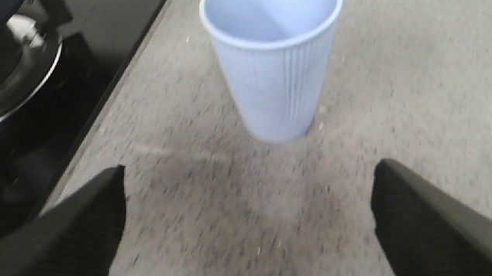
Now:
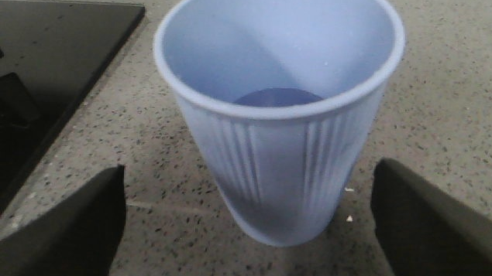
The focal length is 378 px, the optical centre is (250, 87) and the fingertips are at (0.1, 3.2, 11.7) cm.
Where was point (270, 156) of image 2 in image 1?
[266, 73]
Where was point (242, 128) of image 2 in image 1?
[251, 56]
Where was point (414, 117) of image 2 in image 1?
[373, 63]
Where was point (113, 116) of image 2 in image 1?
[157, 64]
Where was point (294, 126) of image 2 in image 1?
[277, 54]
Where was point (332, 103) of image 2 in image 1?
[297, 41]
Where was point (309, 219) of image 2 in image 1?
[291, 119]
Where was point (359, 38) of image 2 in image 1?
[318, 3]
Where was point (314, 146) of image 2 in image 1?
[290, 66]
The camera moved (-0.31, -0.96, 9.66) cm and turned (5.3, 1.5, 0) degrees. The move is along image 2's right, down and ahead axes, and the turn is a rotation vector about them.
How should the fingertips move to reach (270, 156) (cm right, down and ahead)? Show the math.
Same point in image 1: (266, 73)
Lens distortion: small
Corrected for the turn = (266, 73) rotated by (-5.3, -1.5, 0) degrees = (256, 108)
Parallax in y = 108 - 156 = -48 px
Pixels from centre = 108 - 87 = 21 px
Depth = (focal length × move down - pixels from centre × move ahead) / parallax = (378 × (-0.96) - 21 × 9.66) / (-48) = (-362.88 - 202.86) / (-48) = -565.74 / (-48) = 11.8 cm
Right of the camera = (x - centre x) × depth / focal length = (270 - 250) × 11.8 / 378 = 0.6 cm
Down from the camera = (y - centre y) × depth / focal length = (156 - 87) × 11.8 / 378 = 2.2 cm
From the fingertips = (right, down, depth) - fingertips = (0.6, 2.2, 11.8) - (0.1, 3.2, 11.7) = (0.5, -1.0, 0.1) cm
Between the fingers? yes
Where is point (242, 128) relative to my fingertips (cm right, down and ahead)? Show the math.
Same point in image 1: (251, 56)
Lens distortion: small
Corrected for the turn = (251, 56) rotated by (-5.3, -1.5, 0) degrees = (241, 91)
Parallax in y = 91 - 128 = -37 px
Pixels from centre = 91 - 87 = 4 px
Depth = (focal length × move down - pixels from centre × move ahead) / parallax = (378 × (-0.96) - 4 × 9.66) / (-37) = (-362.88 - 38.64) / (-37) = -401.52 / (-37) = 10.9 cm
Right of the camera = (x - centre x) × depth / focal length = (242 - 250) × 10.9 / 378 = -0.2 cm
Down from the camera = (y - centre y) × depth / focal length = (128 - 87) × 10.9 / 378 = 1.2 cm
From the fingertips = (right, down, depth) - fingertips = (-0.2, 1.2, 10.9) - (0.1, 3.2, 11.7) = (-0.3, -2.0, -0.8) cm
Between the fingers? no
